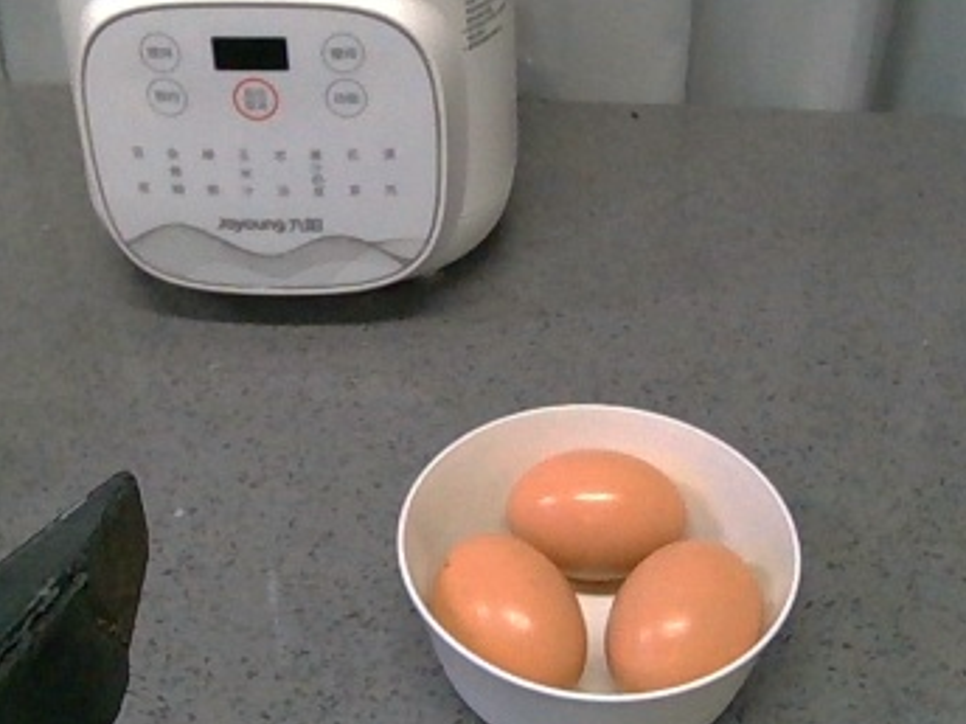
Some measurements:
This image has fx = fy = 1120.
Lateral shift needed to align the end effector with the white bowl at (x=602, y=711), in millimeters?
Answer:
right: 21 millimeters
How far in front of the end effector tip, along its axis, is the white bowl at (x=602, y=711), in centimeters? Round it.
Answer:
12 centimeters
